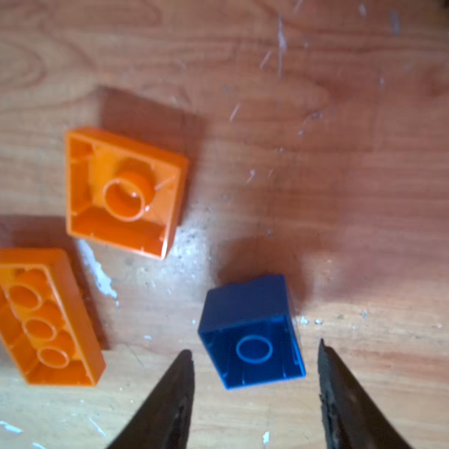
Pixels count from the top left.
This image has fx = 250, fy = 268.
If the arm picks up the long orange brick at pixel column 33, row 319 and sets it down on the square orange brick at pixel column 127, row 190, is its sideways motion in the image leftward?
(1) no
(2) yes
1
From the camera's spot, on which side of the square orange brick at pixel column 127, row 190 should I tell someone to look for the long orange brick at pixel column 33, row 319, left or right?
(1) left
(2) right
1
